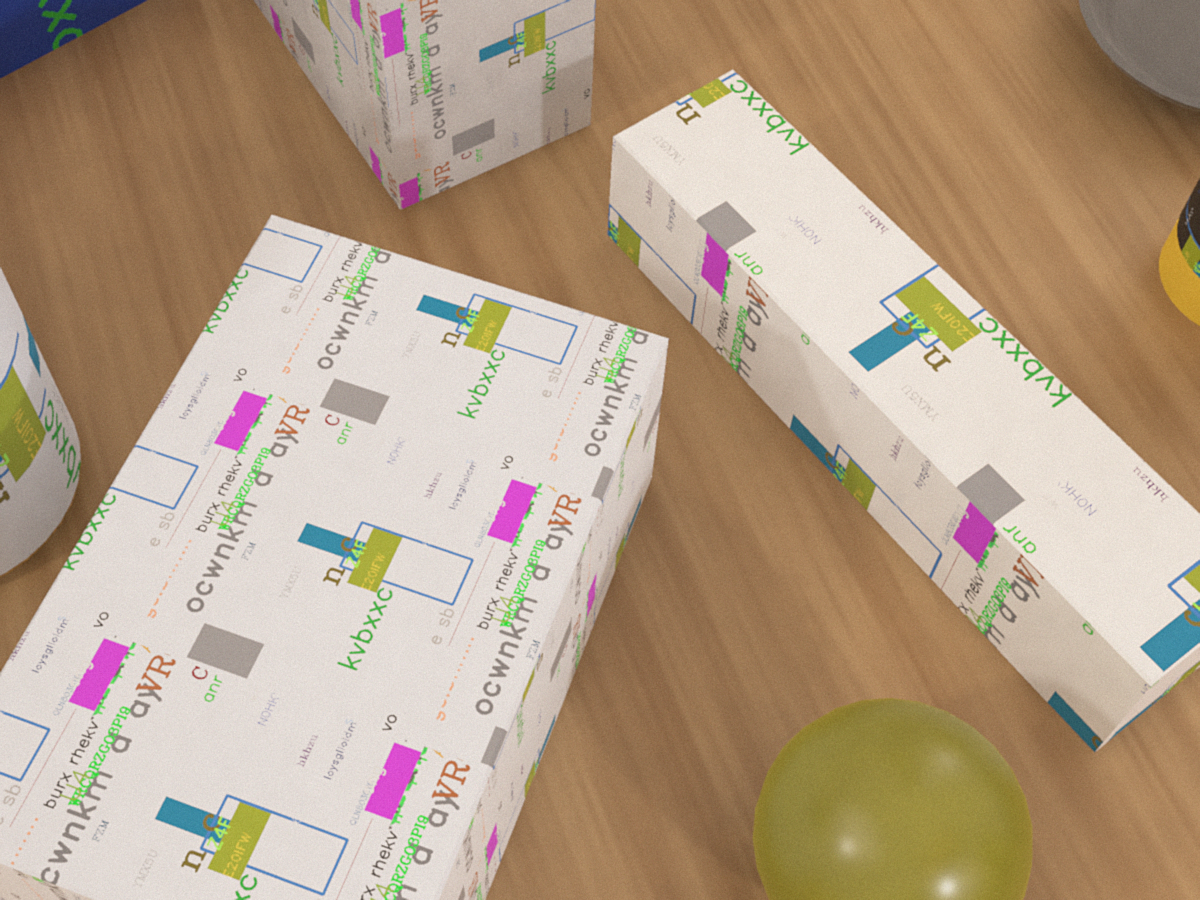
Question: Depth reading at the ball seen at x=892, y=810, in metres? Leave out the unit.
Answer: 0.310

Question: How far off is the box seen at x=917, y=403 from whoever took this picture, in metres? Leave out the unit.
Answer: 0.375

Question: which one closer to camera, the spot at x=607, y=223 or the spot at x=517, y=892?
Answer: spot at x=517, y=892

Question: Please determine how far apart the ball seen at x=892, y=810 and the spot at x=49, y=355 are. Measure in metres. Leave out the unit.
Answer: 0.247

